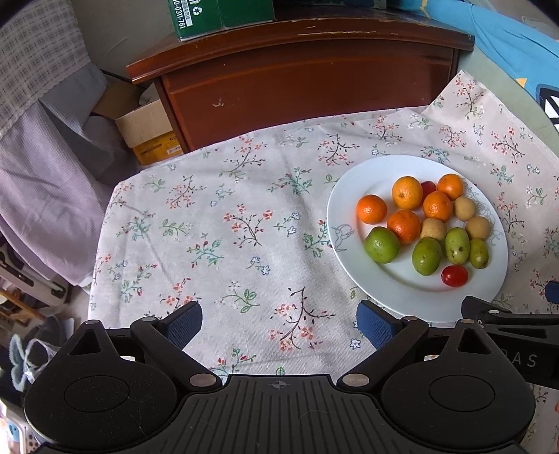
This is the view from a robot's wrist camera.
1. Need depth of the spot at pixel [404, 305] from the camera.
191 mm
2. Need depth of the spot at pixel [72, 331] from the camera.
556 mm
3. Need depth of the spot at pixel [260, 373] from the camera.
190 mm
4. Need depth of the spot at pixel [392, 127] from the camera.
343 mm
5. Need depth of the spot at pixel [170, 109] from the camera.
301 mm
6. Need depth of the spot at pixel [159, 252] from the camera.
271 mm
